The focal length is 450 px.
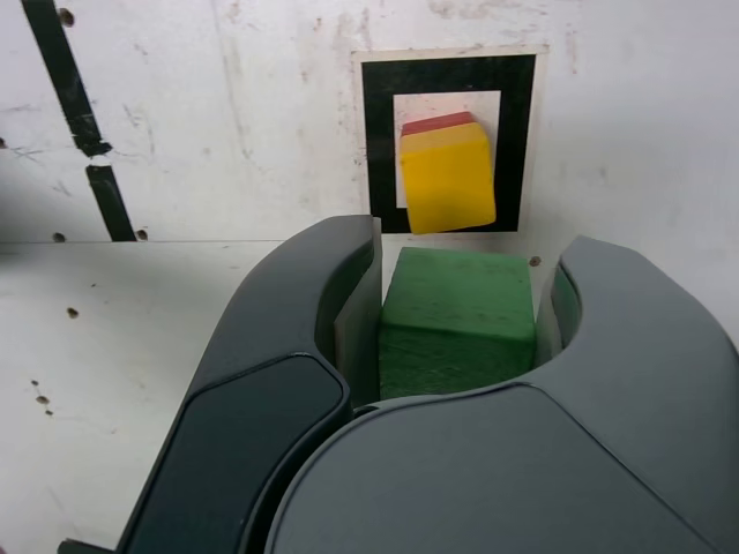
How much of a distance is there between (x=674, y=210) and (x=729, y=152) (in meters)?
0.041

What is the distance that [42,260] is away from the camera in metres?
0.342

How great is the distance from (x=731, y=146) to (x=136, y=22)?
1.153ft

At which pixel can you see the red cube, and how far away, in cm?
(437, 121), 25.5 cm

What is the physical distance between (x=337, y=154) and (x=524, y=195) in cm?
12.1

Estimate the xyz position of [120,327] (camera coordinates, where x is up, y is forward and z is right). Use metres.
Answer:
(-0.041, 0.369, -0.202)

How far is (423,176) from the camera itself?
228mm

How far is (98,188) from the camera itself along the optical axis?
12.16 inches

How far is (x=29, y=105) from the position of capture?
28.5 centimetres

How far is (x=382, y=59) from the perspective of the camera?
0.834 ft

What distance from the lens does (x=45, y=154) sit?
0.299 meters

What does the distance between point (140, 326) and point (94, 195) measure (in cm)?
11.1

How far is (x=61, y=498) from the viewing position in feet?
1.629

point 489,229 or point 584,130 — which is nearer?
point 584,130

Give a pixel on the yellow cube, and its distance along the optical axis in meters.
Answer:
(449,179), 0.227 meters

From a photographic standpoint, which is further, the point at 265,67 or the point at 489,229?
the point at 489,229

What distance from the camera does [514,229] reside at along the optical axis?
0.973 ft

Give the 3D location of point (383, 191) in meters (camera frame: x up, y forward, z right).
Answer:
(0.056, 0.292, 0.012)

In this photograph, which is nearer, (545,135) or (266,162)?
(545,135)
